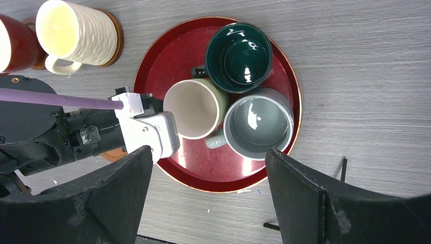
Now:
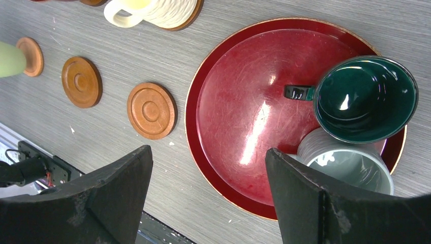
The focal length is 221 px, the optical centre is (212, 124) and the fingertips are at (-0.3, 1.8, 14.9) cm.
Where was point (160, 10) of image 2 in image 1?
[85, 49]
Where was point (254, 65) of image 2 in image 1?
[175, 68]
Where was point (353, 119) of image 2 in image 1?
[258, 80]
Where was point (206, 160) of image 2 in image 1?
[168, 162]
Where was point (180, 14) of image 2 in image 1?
[105, 49]
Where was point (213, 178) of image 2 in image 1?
[180, 176]
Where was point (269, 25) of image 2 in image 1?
[172, 34]
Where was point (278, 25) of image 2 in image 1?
[178, 32]
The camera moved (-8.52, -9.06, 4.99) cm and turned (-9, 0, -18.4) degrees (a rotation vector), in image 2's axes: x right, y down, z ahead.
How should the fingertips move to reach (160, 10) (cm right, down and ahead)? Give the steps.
In image 1: (85, 49)
Lens distortion: small
With the camera's turn undone = (85, 49) rotated by (9, 0, 18.4) degrees = (113, -32)
Shift in x = 113 - 160 = -47 px
Pixels from centre = 113 - 212 = -99 px
Depth = (focal length * move right - pixels from centre * move ahead) / shift = (221 * (-8.52) - (-99) * 4.99) / (-47) = (-1882.92 - (-494.01)) / (-47) = -1388.91 / (-47) = 29.6 cm
Right of the camera ≈ -7.1 cm
Down from the camera ≈ -15.5 cm
From the fingertips = (right, down, depth) - fingertips = (-7.1, -15.5, 29.6) - (-0.3, 1.8, 14.9) = (-6.8, -17.3, 14.7) cm
Between the fingers? no
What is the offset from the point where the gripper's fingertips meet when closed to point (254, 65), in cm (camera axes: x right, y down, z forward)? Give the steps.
In image 1: (175, 68)
Lens distortion: small
With the camera's turn undone = (175, 68) rotated by (9, 0, 18.4) degrees = (199, 20)
Shift in x = 199 - 254 = -55 px
Pixels from centre = 199 - 212 = -13 px
Depth = (focal length * move right - pixels from centre * move ahead) / shift = (221 * (-8.52) - (-13) * 4.99) / (-55) = (-1882.92 - (-64.87)) / (-55) = -1818.05 / (-55) = 33.1 cm
Right of the camera = (x - centre x) * depth / focal length = (254 - 212) * 33.1 / 221 = 6.3 cm
Down from the camera = (y - centre y) * depth / focal length = (65 - 124) * 33.1 / 221 = -8.8 cm
From the fingertips = (right, down, depth) - fingertips = (6.3, -8.8, 33.1) - (-0.3, 1.8, 14.9) = (6.6, -10.6, 18.2) cm
Between the fingers? no
